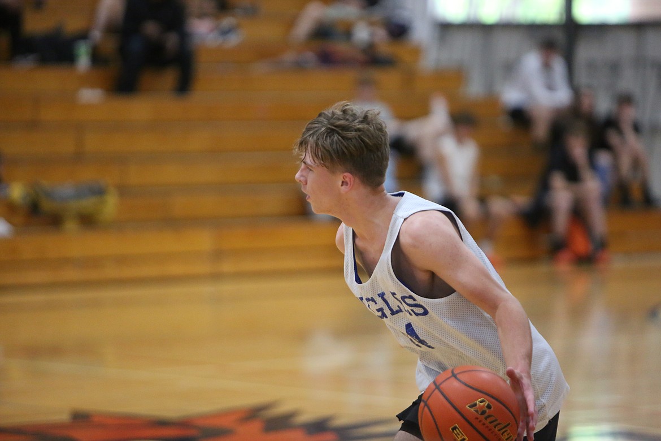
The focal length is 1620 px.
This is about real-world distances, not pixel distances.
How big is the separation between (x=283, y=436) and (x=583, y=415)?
1.39 meters

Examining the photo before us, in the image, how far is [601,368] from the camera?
29.8ft

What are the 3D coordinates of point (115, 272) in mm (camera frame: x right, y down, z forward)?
(-2128, 512, 16031)

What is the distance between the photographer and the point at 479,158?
21.1 metres

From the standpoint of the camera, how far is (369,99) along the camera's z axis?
1920cm

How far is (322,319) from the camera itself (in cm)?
1242

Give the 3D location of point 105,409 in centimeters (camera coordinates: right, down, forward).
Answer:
(-106, 89, 762)

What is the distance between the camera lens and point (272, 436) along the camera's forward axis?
22.0 ft

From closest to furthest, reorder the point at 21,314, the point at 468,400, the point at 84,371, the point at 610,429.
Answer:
1. the point at 468,400
2. the point at 610,429
3. the point at 84,371
4. the point at 21,314

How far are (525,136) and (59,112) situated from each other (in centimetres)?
686

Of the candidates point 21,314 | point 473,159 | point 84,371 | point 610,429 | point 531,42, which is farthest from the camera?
point 531,42

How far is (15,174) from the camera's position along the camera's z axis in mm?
16766

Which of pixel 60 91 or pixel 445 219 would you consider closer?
pixel 445 219

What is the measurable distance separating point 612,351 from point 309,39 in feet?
45.3

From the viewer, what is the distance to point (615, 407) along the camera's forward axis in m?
7.42

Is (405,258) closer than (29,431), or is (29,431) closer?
(405,258)

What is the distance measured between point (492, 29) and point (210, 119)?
6.65m

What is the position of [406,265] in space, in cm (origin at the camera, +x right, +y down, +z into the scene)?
(20, 12, 429)

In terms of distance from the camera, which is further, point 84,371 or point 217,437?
point 84,371

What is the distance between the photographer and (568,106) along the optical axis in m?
20.7

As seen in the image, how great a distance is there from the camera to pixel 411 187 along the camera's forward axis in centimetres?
1987

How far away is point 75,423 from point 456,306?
128 inches

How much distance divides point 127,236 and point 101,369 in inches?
265
